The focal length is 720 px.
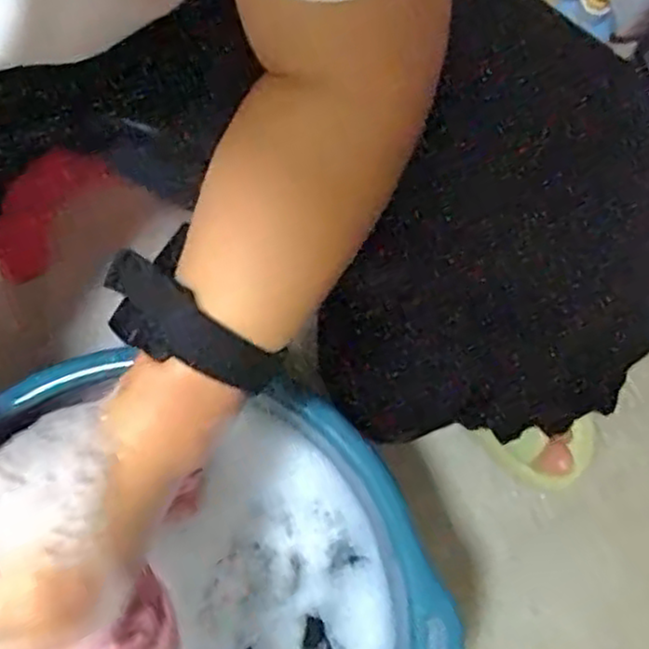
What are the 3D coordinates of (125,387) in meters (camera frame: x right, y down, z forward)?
(-0.089, 0.028, 0.326)

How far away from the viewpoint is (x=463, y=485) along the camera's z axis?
29.14 inches

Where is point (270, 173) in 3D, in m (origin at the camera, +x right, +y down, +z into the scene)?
(-0.023, -0.066, 0.305)

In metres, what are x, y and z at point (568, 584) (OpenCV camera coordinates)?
(0.239, 0.252, 0.729)

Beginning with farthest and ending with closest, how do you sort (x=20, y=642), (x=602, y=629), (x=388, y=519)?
(x=602, y=629) → (x=388, y=519) → (x=20, y=642)

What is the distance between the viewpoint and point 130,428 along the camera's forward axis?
321 mm

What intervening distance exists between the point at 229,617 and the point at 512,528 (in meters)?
0.323

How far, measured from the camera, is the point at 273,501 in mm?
559

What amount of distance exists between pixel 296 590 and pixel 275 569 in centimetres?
2.2

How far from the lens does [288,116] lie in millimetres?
302

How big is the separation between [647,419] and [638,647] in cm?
21.4

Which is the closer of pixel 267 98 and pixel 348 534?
pixel 267 98

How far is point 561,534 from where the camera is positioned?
2.438 feet

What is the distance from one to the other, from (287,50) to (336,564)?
394 mm

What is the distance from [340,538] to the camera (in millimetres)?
558

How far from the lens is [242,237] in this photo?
0.309 m

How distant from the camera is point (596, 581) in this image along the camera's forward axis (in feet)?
2.390

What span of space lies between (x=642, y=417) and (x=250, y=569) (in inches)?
17.37

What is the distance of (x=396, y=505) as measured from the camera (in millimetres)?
502

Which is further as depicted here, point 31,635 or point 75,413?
point 75,413

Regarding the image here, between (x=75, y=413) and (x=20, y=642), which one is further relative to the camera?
(x=75, y=413)

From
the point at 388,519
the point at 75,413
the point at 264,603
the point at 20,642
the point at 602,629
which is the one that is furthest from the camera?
the point at 602,629

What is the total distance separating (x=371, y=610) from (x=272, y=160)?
0.361 m
